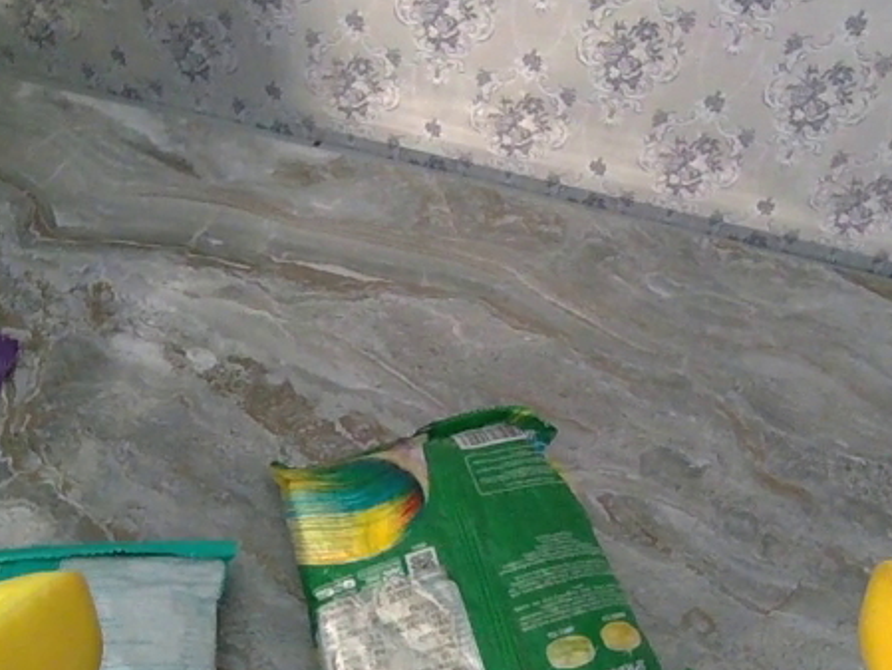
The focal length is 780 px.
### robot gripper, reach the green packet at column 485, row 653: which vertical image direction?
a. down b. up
a. down

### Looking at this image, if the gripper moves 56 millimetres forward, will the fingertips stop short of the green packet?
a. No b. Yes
b. Yes

